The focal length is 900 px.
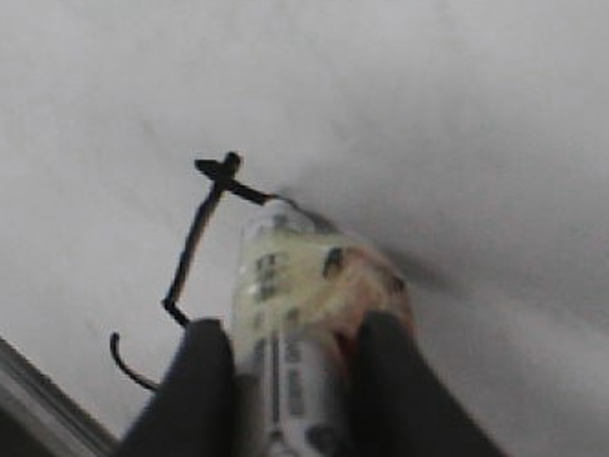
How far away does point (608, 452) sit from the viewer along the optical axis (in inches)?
6.89

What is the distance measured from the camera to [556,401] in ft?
0.58

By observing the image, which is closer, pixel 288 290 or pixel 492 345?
pixel 288 290

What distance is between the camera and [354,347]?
11.5 centimetres

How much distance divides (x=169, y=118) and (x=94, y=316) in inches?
2.69

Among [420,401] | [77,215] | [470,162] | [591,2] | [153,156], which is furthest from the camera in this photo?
[77,215]

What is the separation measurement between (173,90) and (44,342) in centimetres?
9.8

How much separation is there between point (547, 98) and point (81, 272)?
14.1 cm

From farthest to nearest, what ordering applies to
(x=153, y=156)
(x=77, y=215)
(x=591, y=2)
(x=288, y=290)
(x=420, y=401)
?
(x=77, y=215), (x=153, y=156), (x=591, y=2), (x=288, y=290), (x=420, y=401)

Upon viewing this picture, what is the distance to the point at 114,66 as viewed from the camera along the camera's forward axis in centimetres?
21.6

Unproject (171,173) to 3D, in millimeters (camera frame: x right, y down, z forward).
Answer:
(-32, -13, 217)

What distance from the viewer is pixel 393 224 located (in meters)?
0.18

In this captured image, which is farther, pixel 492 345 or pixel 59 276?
pixel 59 276

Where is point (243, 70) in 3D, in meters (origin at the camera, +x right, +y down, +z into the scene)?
(-0.013, -0.035, 0.194)

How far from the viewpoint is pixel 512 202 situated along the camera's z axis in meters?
0.17

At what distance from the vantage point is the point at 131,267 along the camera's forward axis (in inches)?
9.25

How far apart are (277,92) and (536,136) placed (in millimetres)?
57

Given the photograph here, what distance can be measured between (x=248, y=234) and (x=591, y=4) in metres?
0.07

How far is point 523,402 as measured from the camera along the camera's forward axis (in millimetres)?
182

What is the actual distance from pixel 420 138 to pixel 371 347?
0.08 meters

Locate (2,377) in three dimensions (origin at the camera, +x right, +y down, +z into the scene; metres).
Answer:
(-0.092, 0.045, 0.279)

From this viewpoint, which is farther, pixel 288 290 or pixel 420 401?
pixel 288 290

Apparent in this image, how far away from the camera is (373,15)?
0.565 feet
